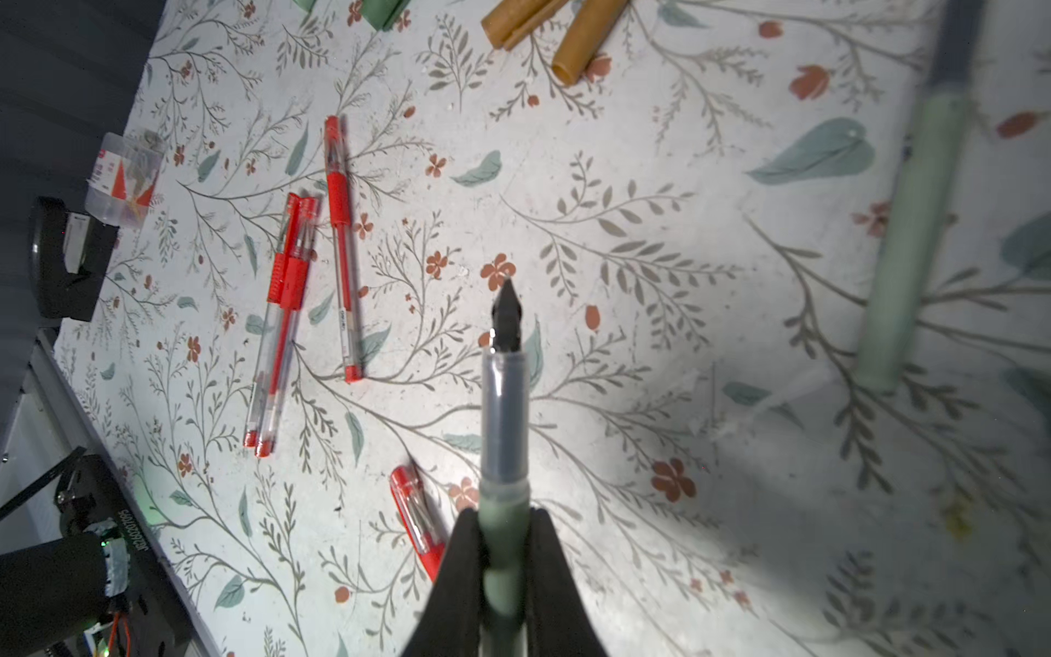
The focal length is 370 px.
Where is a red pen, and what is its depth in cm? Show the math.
Position in the image: (334, 140)
Endpoints: (332, 116), (354, 381)
Span in pixels = √((354 - 332)² + (381 - 116)²) = 266 px
Actual span ≈ 14.8 cm
Depth = focal length × actual span / span in pixels = 370 × 14.8 / 266 = 20.6 cm
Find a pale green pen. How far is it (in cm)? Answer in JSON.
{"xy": [943, 113], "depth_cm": 11.1}
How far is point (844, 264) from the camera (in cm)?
11.8
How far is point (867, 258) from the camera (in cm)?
11.6
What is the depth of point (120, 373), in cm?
31.9
